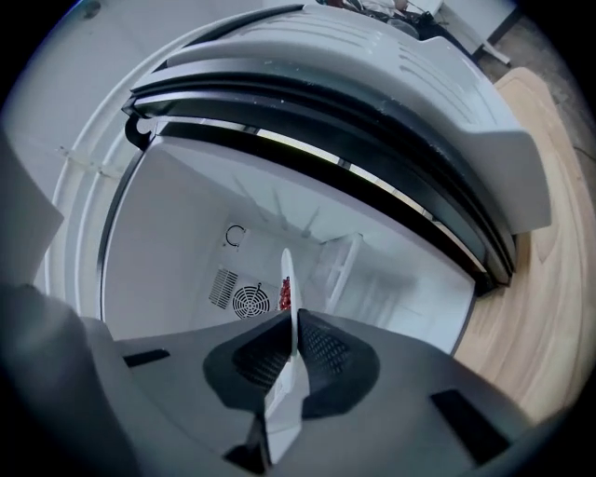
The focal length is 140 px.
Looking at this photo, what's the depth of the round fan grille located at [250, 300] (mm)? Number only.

281

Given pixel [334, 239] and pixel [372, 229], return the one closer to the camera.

pixel [372, 229]

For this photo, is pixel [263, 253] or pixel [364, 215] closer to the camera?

pixel [364, 215]

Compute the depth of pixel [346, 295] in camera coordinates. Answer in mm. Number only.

293

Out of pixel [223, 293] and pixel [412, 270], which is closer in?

pixel [412, 270]

